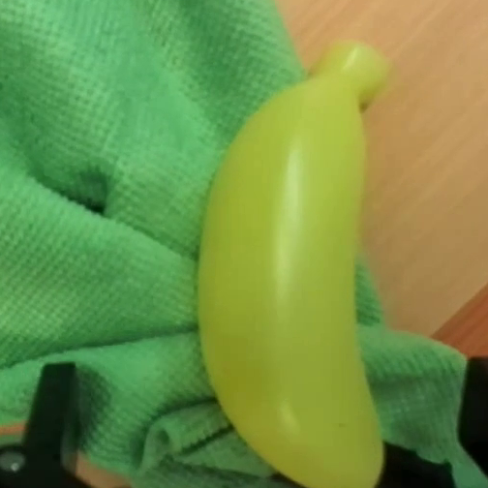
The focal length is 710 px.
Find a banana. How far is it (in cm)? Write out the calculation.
Position in the image: (289, 279)
Opposite edges: (290, 479), (293, 85)
Apparent size = √((293 − 290)² + (479 − 85)²) = 394 px
Real size ≈ 8.2 cm
Distance from the camera = focal length × real size / apparent size = 710 × 8.2 / 394 = 14.8 cm
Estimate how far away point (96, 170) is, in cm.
15.2
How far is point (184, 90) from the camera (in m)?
0.163
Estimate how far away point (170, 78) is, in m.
0.162
